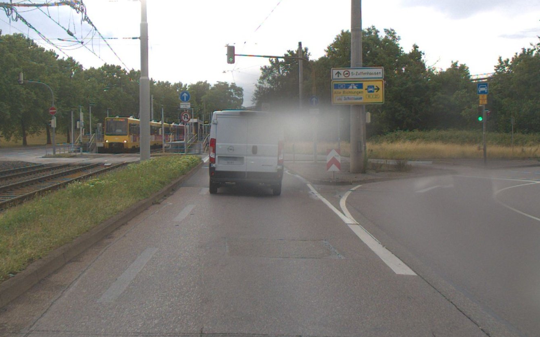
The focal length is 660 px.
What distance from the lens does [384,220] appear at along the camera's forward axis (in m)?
12.5

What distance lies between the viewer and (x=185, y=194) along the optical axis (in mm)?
16991

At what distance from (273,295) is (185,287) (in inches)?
35.8

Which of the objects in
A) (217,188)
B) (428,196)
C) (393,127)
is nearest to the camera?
(217,188)

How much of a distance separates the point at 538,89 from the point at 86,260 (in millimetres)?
67474

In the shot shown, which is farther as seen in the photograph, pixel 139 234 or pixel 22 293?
pixel 139 234

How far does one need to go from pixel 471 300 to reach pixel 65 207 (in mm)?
7273

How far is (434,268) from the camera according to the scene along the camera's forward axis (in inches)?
314

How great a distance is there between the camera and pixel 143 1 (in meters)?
29.6

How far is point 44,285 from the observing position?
21.5ft

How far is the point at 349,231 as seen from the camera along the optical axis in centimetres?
1076

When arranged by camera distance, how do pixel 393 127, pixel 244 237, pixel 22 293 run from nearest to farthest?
pixel 22 293, pixel 244 237, pixel 393 127

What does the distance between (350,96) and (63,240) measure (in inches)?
837

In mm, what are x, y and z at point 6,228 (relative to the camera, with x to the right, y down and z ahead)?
(-3683, 804, 9110)

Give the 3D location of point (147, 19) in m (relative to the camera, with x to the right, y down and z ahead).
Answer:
(-5.58, -6.51, 29.68)

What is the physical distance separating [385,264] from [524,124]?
197 ft

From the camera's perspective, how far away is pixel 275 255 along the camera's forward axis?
854 centimetres

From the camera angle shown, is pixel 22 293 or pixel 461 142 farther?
pixel 461 142

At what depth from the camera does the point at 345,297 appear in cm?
642

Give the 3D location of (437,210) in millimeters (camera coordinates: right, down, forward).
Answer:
(3698, 877, 14661)

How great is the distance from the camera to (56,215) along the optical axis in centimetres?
991

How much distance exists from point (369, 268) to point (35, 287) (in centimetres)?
375
